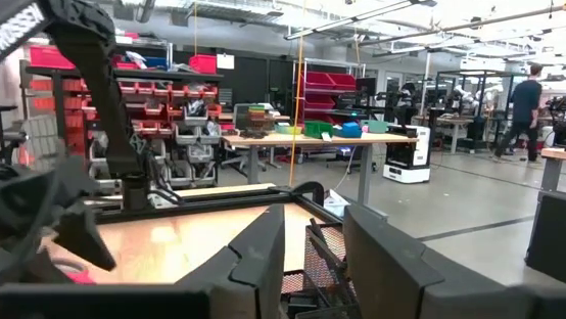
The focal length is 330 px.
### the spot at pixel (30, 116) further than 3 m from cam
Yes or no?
No

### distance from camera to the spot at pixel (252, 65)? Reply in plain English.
4.90 m.

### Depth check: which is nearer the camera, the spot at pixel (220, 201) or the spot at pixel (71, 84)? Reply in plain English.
That's the spot at pixel (220, 201).

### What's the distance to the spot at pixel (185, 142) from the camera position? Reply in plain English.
The spot at pixel (185, 142) sits about 2.24 m away.

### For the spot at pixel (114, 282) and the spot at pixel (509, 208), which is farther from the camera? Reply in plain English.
My answer is the spot at pixel (509, 208).

